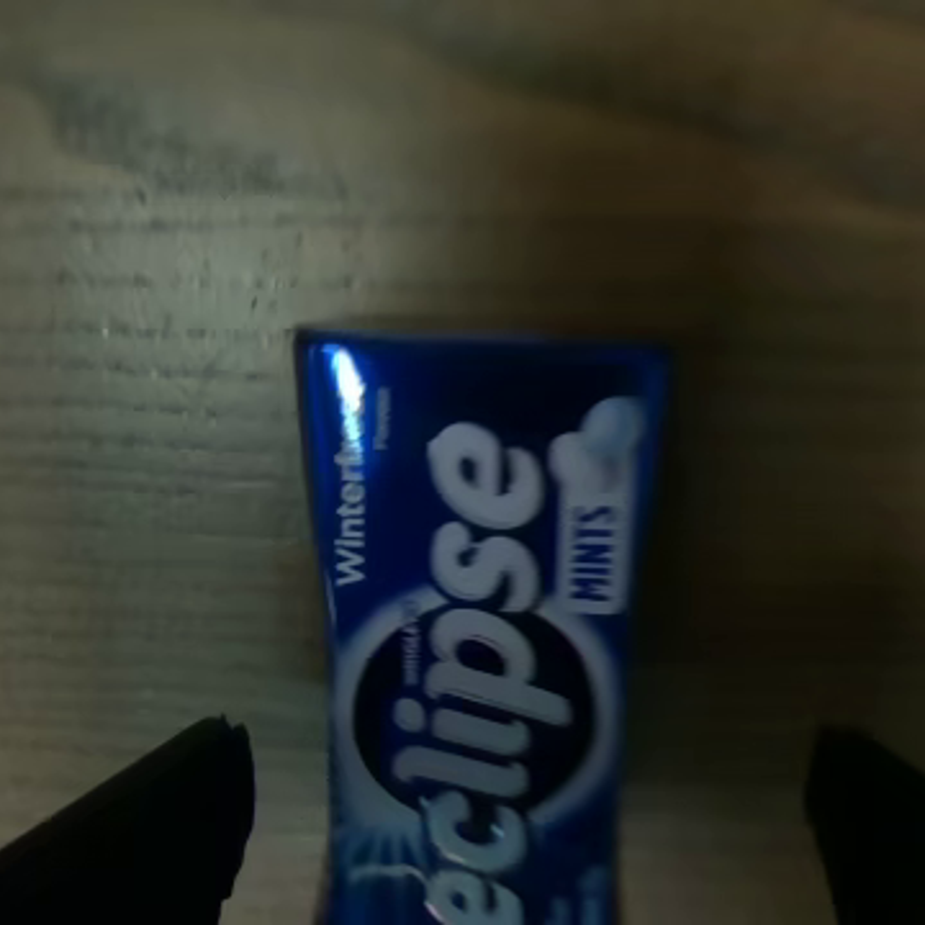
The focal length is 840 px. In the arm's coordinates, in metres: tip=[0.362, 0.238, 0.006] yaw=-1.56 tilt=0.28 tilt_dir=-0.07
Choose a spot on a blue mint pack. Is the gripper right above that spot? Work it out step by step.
Blue mint pack: pixel (486, 641)
Where the gripper would land: (542, 728)
Error right in the picture ≈ -0.006 m
Error up in the picture ≈ 0.014 m
Picture right, in the arm's axes = (cos(yaw), sin(yaw)) = (cos(-1.56), sin(-1.56)) = (0.011, -1.000)
Picture up, in the arm's axes = (-sin(yaw), cos(yaw)) = (1.000, 0.011)
Move = error right × picture right + error up × picture up = -0.006 × (0.011, -1.000) + 0.014 × (1.000, 0.011) = (0.014, 0.006) m
Goal = tip + move = (0.362, 0.238) + (0.014, 0.006) = (0.376, 0.244) m
Distance to move = √(0.014² + 0.006²) = 0.015 m
Lined up (within 0.02 m)? 0.015 < 0.02, so yes
